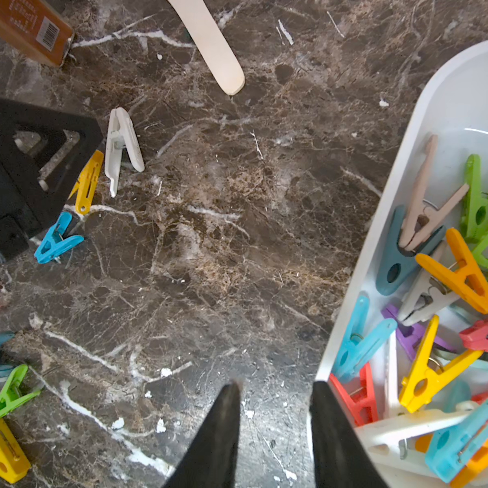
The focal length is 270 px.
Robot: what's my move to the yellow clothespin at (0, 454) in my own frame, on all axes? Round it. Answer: 23 centimeters to the left, 17 centimeters down and 7 centimeters forward in the hand's frame.
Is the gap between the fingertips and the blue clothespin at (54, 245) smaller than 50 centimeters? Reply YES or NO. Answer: YES
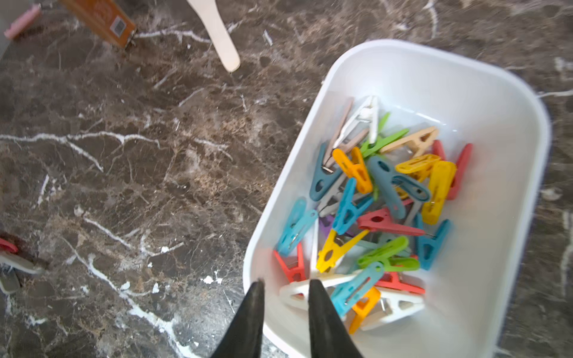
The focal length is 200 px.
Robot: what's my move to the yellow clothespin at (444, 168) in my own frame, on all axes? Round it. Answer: 14 centimeters to the right, 2 centimeters up and 10 centimeters forward in the hand's frame.
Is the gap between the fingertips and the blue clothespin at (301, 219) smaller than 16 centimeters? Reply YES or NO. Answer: YES
